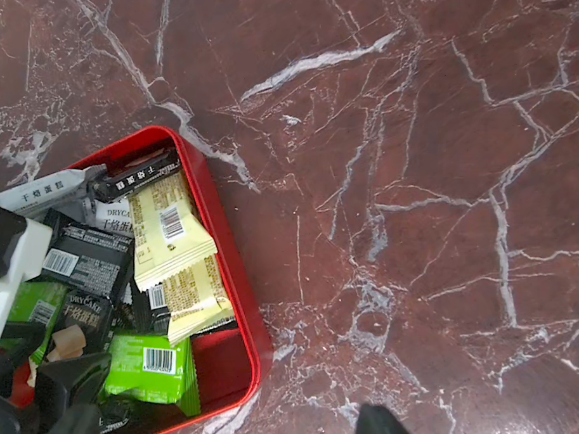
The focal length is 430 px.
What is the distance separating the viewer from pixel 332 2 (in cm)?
34.5

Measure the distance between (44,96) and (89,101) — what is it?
0.05 meters

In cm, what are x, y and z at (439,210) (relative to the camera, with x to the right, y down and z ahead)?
(10.2, -0.6, 32.2)

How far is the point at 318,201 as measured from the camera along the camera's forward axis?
332mm

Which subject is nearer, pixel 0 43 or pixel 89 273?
pixel 89 273

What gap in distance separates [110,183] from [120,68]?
13.6 centimetres

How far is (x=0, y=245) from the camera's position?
190mm

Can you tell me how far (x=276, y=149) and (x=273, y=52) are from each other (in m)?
0.08

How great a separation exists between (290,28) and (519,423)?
30.3 cm

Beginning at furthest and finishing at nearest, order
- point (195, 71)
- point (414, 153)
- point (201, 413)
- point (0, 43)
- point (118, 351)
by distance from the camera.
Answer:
point (0, 43) → point (195, 71) → point (414, 153) → point (118, 351) → point (201, 413)

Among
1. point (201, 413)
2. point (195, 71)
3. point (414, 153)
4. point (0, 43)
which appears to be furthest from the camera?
point (0, 43)

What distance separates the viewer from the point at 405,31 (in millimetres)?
336

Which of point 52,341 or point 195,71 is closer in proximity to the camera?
point 52,341

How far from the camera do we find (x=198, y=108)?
35.1 cm

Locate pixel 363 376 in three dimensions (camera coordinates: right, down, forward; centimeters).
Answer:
(4.8, 10.2, 31.7)

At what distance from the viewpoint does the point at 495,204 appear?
318 millimetres

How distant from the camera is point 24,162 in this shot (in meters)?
0.37

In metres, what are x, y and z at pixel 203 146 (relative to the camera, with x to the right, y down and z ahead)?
(-0.073, -0.056, 0.347)

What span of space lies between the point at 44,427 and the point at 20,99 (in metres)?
0.29

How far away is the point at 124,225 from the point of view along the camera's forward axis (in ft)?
1.03

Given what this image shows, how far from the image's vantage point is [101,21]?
0.37m

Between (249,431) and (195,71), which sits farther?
(195,71)

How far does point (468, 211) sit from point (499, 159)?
0.130ft
